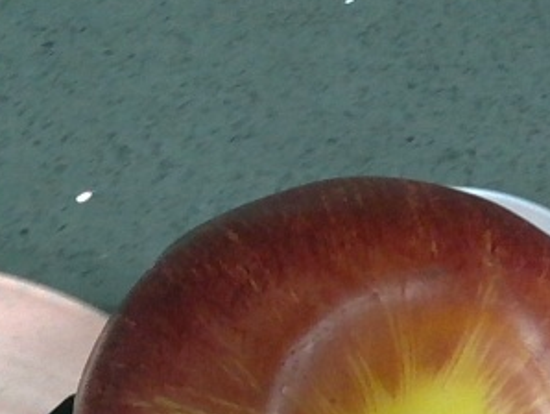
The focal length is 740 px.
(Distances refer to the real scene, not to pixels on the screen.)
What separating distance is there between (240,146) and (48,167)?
6.6 cm

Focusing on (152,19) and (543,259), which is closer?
(543,259)

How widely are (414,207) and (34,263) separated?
0.567 ft

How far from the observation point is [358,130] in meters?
0.279

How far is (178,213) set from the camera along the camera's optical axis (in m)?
0.249

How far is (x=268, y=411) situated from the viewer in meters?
0.072

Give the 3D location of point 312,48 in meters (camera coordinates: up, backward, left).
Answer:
(0.061, -0.297, -0.015)

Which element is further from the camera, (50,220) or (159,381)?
(50,220)

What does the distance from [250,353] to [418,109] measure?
22.8cm

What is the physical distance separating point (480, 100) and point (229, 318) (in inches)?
9.53

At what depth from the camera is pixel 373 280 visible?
0.256 ft

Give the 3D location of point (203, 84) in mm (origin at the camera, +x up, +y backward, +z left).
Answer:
(44, -279, 26)

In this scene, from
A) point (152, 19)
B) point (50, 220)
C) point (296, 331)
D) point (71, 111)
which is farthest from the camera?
point (152, 19)

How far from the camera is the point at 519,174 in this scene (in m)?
0.280

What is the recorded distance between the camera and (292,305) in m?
0.076

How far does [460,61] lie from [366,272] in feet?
0.806

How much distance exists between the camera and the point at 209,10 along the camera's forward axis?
0.980ft

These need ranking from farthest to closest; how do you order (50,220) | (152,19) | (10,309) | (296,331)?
(152,19) > (50,220) > (10,309) > (296,331)

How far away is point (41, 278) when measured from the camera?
229 millimetres

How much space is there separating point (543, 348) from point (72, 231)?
187 millimetres

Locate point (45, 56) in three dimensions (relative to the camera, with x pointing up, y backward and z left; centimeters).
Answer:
(5.3, -27.5, 8.2)

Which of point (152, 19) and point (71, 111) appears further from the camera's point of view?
point (152, 19)

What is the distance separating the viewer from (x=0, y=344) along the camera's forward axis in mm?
199
